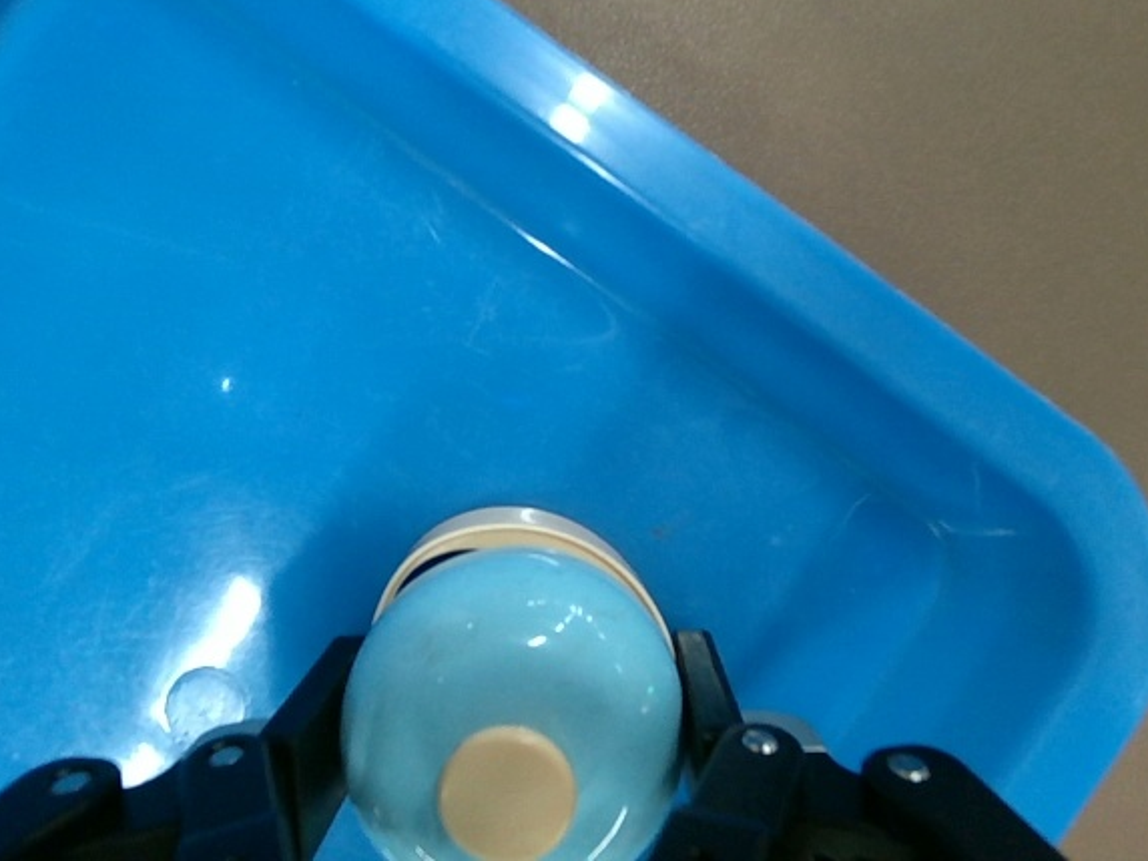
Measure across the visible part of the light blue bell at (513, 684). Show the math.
Physical size: about 5.5 cm
Edges: (348, 684), (681, 684)
Size in pixels = 681 - 348 = 333 px
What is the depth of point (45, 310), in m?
0.152
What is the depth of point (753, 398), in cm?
15.7
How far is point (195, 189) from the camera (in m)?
0.153
